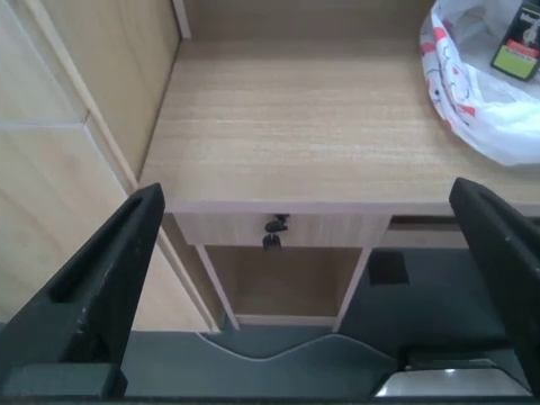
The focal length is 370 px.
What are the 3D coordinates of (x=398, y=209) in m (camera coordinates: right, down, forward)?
(0.151, 0.009, 0.439)

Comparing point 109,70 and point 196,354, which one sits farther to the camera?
point 196,354

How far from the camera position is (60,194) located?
454mm

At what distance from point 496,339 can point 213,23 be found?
106.5 cm

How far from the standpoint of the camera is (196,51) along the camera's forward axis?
600mm

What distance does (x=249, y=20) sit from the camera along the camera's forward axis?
25.54 inches

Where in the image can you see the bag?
(524,101)

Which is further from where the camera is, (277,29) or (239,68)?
(277,29)

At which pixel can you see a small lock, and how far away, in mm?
(271,230), 473 mm

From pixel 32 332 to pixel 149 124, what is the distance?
0.455 meters

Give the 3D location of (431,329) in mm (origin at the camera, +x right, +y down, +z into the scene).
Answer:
(453, 357, 1041)

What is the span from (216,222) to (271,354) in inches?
25.98

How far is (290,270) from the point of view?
101.3 cm

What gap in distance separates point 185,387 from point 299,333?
0.338 metres

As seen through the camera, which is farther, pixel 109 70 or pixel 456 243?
pixel 456 243

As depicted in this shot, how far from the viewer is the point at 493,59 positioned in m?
0.550

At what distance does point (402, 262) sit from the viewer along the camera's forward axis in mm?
1149

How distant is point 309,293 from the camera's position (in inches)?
38.43

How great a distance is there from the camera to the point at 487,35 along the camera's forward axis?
0.594 meters
